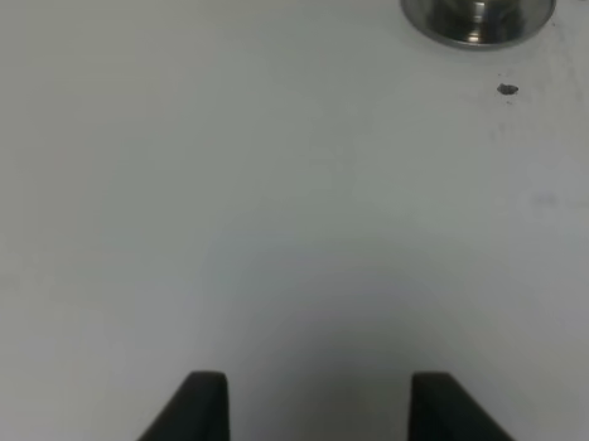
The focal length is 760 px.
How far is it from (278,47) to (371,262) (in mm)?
177

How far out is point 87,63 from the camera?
50.3 centimetres

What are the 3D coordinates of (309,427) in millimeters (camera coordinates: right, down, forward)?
(7, 96, 357)

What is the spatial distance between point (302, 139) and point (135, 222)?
4.35 inches

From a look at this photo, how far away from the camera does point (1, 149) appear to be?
46.4 cm

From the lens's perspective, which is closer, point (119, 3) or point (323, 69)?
point (323, 69)

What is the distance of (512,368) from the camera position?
369mm

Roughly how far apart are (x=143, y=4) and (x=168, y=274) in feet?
0.727

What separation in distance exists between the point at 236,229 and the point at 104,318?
8.4 centimetres

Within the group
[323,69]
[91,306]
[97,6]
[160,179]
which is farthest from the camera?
[97,6]

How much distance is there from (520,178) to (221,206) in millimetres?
171

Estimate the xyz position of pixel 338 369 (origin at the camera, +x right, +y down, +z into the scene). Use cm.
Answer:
(2.1, 7.3, 37.2)

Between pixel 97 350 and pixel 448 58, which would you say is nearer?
pixel 97 350

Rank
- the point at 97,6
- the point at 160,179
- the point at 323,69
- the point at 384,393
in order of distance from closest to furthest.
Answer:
the point at 384,393, the point at 160,179, the point at 323,69, the point at 97,6

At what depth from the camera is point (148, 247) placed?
1.371 feet

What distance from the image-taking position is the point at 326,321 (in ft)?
1.271

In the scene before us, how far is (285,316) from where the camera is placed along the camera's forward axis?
389 millimetres

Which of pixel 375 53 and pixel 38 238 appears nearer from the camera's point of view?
pixel 38 238

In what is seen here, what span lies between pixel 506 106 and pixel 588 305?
140 millimetres

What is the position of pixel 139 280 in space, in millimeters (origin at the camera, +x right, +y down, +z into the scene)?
(-82, 32, 406)

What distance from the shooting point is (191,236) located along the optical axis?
42.1 cm

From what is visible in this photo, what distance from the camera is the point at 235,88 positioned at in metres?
0.486

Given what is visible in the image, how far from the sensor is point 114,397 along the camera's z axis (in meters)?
0.367
